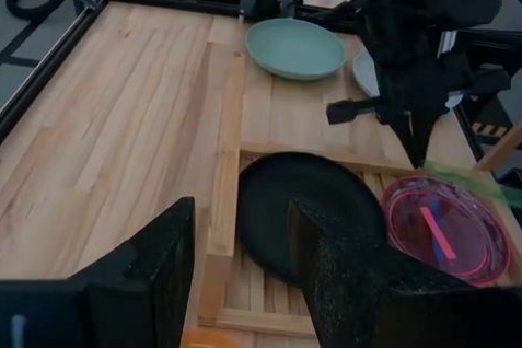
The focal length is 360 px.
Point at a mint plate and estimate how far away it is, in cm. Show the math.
Pixel: (293, 47)
Endpoints: (245, 38), (344, 60)
Apparent size = sqrt((344 - 245)^2 + (60 - 38)^2) = 101 px
True size: about 19.8 cm
Depth = focal length * true size / apparent size = 360 * 19.8 / 101 = 70.6 cm
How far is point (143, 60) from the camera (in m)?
0.667
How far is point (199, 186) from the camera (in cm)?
48.7
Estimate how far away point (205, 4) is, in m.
0.810
